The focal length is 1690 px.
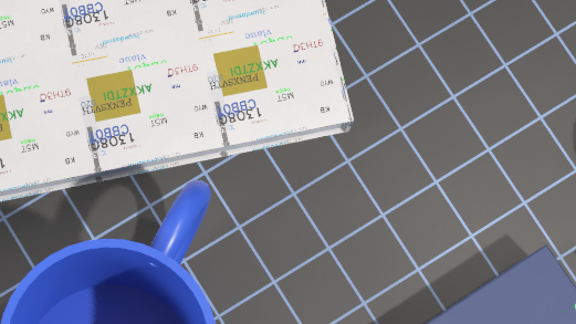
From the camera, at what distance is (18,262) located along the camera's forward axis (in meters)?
0.668

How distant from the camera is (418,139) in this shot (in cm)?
69.4

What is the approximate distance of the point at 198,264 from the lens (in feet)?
2.213

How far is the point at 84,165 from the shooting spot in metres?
0.660

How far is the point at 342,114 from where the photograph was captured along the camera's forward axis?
0.674 metres

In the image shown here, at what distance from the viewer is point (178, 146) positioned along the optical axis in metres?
0.665

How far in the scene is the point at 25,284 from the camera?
1.888ft

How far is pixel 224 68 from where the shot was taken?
0.674 metres

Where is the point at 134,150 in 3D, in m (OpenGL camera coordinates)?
(-0.060, 0.004, -0.663)

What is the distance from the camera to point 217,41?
0.676 m

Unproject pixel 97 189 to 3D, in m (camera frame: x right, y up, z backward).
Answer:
(-0.076, -0.011, -0.677)

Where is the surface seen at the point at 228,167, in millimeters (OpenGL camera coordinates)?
(-24, -2, -684)
